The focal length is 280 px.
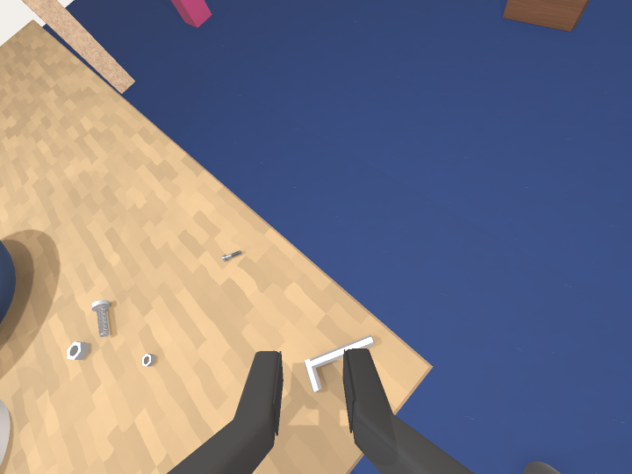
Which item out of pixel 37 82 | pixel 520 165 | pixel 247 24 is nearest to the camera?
pixel 37 82

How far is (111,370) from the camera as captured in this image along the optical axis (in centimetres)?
27.0

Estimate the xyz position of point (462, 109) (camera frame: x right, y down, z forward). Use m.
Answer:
(0.629, -0.550, 1.202)

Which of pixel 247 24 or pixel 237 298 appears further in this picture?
pixel 247 24

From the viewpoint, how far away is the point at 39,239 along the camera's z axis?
0.376 m

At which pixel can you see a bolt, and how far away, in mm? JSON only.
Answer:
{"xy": [231, 255], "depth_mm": 277}

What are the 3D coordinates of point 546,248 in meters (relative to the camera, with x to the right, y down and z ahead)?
(0.754, 0.039, 0.914)

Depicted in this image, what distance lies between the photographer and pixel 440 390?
0.846 meters

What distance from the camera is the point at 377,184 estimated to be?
3.849 feet

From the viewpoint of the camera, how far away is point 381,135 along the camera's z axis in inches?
49.72

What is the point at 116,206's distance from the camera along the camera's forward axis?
359 mm

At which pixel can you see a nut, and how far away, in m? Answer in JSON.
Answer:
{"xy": [146, 360], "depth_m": 0.262}

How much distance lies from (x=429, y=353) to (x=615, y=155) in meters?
0.940

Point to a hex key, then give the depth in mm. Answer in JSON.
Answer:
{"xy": [331, 357], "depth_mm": 215}

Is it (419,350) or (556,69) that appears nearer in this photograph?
(419,350)

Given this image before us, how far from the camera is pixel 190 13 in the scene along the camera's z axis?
200.2 cm

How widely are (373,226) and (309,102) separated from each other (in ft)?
2.629

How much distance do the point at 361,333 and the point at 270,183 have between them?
1185mm

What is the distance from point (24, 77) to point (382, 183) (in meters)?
1.074

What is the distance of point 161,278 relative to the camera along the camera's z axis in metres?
0.296
